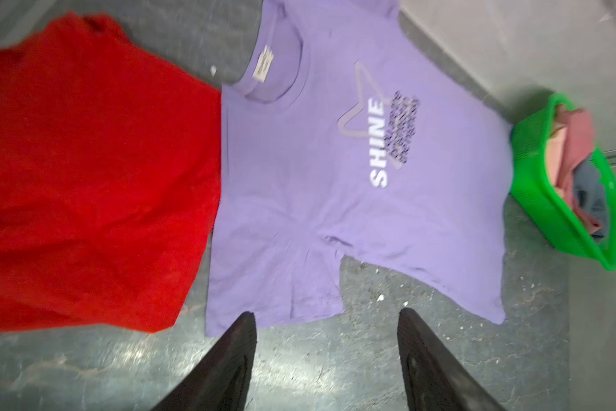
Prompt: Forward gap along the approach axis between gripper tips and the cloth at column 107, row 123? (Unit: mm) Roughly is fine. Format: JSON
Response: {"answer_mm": 168}

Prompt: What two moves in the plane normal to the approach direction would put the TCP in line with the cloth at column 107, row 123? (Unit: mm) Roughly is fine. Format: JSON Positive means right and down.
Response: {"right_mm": -209, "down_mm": -44}

